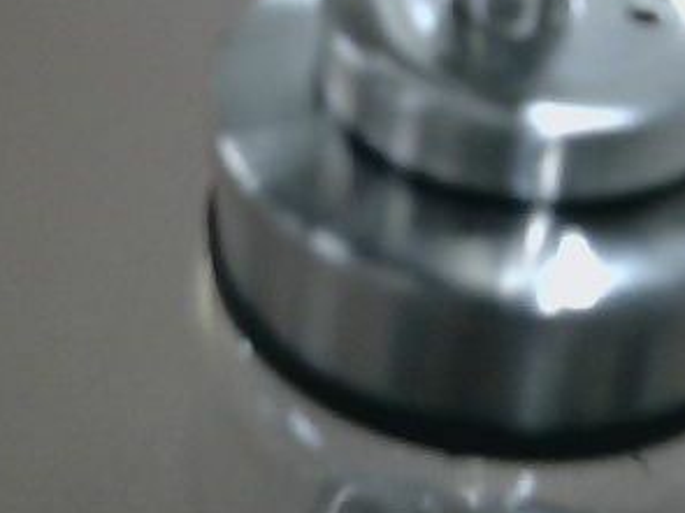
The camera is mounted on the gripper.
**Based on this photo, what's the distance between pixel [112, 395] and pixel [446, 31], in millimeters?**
around 169 mm

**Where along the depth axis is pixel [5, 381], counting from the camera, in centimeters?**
around 27.0 cm

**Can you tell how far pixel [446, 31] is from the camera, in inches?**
around 4.9 in

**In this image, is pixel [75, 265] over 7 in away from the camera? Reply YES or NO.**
YES

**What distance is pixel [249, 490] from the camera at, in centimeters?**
around 24.9 cm

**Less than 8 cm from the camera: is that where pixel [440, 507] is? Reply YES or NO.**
NO

